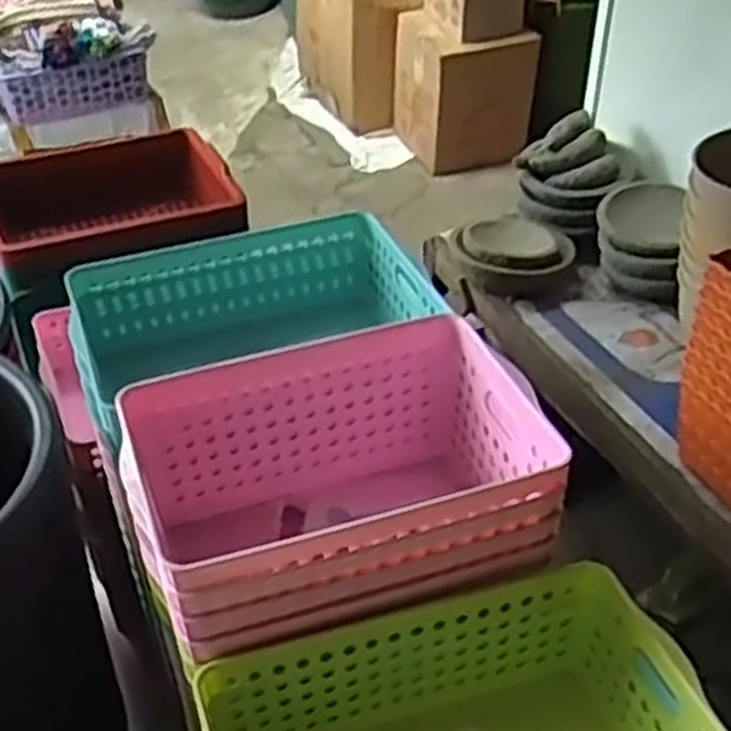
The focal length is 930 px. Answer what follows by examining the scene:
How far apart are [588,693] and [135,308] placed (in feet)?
1.643

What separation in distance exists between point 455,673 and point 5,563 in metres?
0.416

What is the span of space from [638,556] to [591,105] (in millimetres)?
947

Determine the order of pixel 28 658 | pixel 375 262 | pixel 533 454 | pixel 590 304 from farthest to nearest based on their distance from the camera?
pixel 590 304, pixel 375 262, pixel 28 658, pixel 533 454

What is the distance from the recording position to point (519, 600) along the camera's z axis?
599 mm

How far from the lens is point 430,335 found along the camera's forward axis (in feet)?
2.289

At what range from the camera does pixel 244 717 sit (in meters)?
0.570

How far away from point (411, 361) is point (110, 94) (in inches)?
78.66

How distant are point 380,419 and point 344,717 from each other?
22.4 centimetres

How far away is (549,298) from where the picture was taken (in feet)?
5.909

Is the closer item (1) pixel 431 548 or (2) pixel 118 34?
(1) pixel 431 548

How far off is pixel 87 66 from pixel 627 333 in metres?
1.503

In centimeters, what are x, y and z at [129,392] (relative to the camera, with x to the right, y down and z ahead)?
(-16.0, 1.9, 62.8)

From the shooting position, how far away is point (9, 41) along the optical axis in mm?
2456

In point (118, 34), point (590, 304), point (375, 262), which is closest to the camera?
point (375, 262)

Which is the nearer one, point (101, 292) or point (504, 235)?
point (101, 292)

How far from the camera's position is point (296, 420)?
686 mm

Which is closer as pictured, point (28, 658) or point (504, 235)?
point (28, 658)

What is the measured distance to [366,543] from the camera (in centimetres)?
54.0

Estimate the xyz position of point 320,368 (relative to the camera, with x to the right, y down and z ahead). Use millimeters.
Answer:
(-33, 3, 675)

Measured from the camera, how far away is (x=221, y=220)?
1479mm

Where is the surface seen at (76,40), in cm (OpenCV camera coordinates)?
(-71.0, -78.8, 236.5)

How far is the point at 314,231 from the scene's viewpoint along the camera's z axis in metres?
0.879
